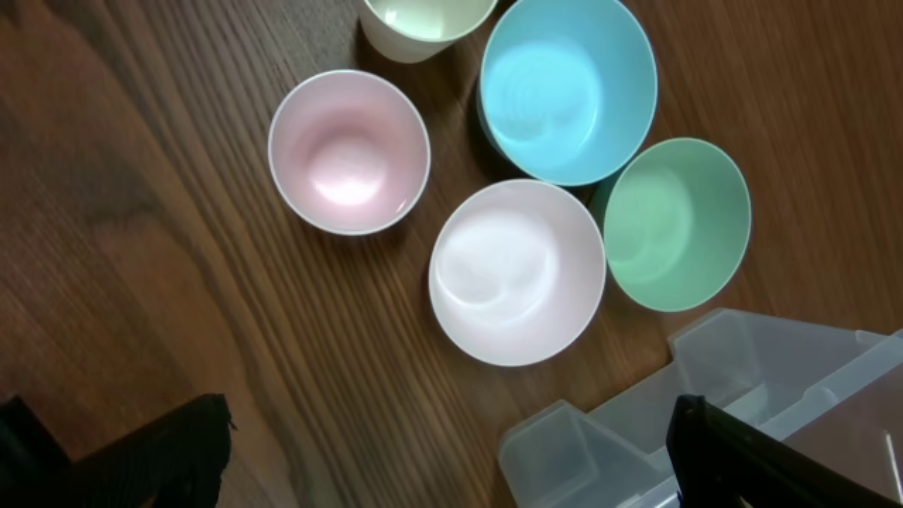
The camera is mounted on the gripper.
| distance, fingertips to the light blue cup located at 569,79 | 11 inches. |
